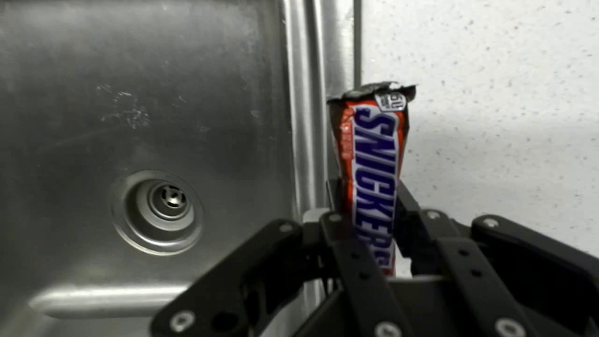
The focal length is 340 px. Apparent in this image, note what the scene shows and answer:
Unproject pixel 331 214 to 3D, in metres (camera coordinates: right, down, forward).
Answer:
(0.011, 0.019, 0.128)

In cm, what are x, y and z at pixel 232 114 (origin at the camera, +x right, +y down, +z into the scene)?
(-7.8, -5.5, 37.7)

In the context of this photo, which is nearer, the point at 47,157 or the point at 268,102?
the point at 268,102

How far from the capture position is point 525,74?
0.791 ft

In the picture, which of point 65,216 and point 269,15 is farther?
point 65,216

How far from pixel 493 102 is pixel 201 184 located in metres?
0.31

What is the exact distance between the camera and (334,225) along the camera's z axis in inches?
4.67

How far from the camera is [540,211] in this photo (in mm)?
277

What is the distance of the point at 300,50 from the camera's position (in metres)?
0.23

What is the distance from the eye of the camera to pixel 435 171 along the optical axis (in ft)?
0.87

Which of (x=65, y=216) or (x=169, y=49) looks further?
(x=65, y=216)

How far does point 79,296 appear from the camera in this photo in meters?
0.45

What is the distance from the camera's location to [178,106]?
0.38 meters

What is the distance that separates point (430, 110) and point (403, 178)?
0.06 metres

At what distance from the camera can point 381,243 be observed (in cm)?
14.5

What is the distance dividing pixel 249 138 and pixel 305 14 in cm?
18.3

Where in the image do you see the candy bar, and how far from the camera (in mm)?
[377,154], 136 mm

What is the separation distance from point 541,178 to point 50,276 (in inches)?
22.07
